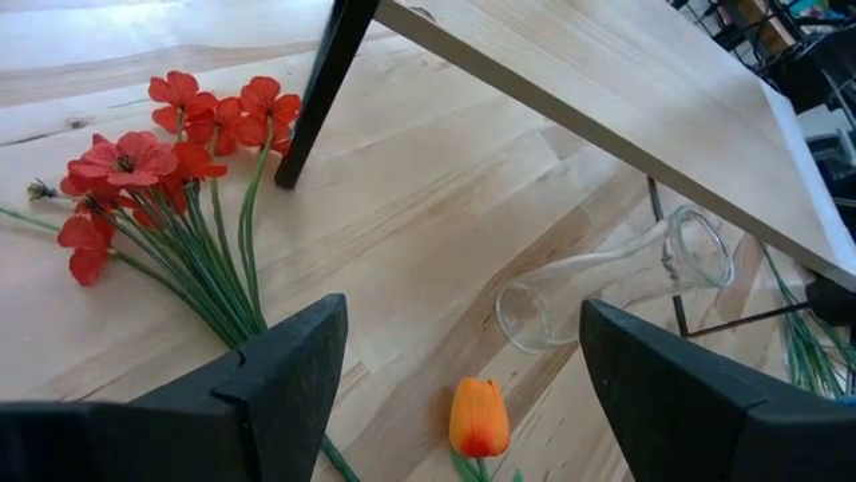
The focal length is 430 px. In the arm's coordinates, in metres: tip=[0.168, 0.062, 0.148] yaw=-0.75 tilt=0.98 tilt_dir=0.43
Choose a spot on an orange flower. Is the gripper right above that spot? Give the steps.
Orange flower: pixel (174, 91)
Spot straight below the gripper: (301, 414)
Offset right in the image ≈ -0.106 m
Offset up in the image ≈ 0.161 m
Image right, in the arm's axes = (cos(yaw), sin(yaw)) = (cos(-0.75), sin(-0.75)) = (0.732, -0.682)
Image up, in the arm's axes = (-sin(yaw), cos(yaw)) = (0.682, 0.732)
Move = offset right · image right + offset up · image up = -0.106 · (0.732, -0.682) + 0.161 · (0.682, 0.732) = (0.032, 0.190) m
Target = tip + move = (0.168, 0.062) + (0.032, 0.190) = (0.200, 0.252) m
Distance to move = √(0.032² + 0.190²) = 0.193 m
Lined up (within 0.02 m)? 0.193 ≥ 0.02, so no
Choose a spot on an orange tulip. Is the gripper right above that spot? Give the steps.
Orange tulip: pixel (479, 433)
Spot straight below the gripper: (301, 414)
Offset right in the image ≈ 0.095 m
Offset up in the image ≈ -0.007 m
Image right, in the arm's axes = (cos(yaw), sin(yaw)) = (cos(-0.75), sin(-0.75)) = (0.732, -0.682)
Image up, in the arm's axes = (-sin(yaw), cos(yaw)) = (0.682, 0.732)
Move = offset right · image right + offset up · image up = 0.095 · (0.732, -0.682) + (-0.007) · (0.682, 0.732) = (0.065, -0.070) m
Target = tip + move = (0.168, 0.062) + (0.065, -0.070) = (0.233, -0.008) m
Distance to move = √(0.065² + (-0.070)²) = 0.096 m
Lined up (within 0.02 m)? 0.096 ≥ 0.02, so no
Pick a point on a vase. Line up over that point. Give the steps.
Vase: pixel (673, 260)
Spot straight below the gripper: (301, 414)
Offset right in the image ≈ 0.160 m
Offset up in the image ≈ 0.074 m
Image right, in the arm's axes = (cos(yaw), sin(yaw)) = (cos(-0.75), sin(-0.75)) = (0.732, -0.682)
Image up, in the arm's axes = (-sin(yaw), cos(yaw)) = (0.682, 0.732)
Move = offset right · image right + offset up · image up = 0.160 · (0.732, -0.682) + 0.074 · (0.682, 0.732) = (0.168, -0.055) m
Target = tip + move = (0.168, 0.062) + (0.168, -0.055) = (0.336, 0.007) m
Distance to move = √(0.168² + (-0.055)²) = 0.177 m
Lined up before the move (within 0.02 m)? 0.177 ≥ 0.02, so no
